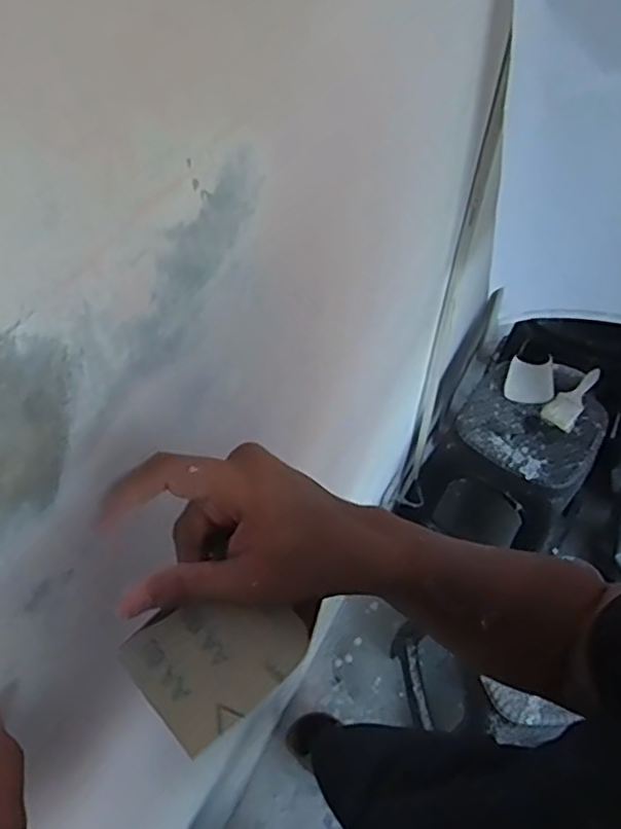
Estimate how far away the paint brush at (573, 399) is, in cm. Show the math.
Edges: (596, 368), (561, 430)
Real size across the view ≈ 15.1 cm
Size in pixels = √((596 − 561)² + (430 − 368)²) = 71 px
Focal length ≈ 660 px
Distance = focal length × real size / size in pixels = 660 × 15.1 / 71 = 140.4 cm
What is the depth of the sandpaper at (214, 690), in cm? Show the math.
Edges: (160, 719), (292, 611)
Real size across the view ≈ 8.5 cm
Size in pixels = √((292 − 160)² + (719 − 611)²) = 171 px
Distance = focal length × real size / size in pixels = 660 × 8.5 / 171 = 32.8 cm
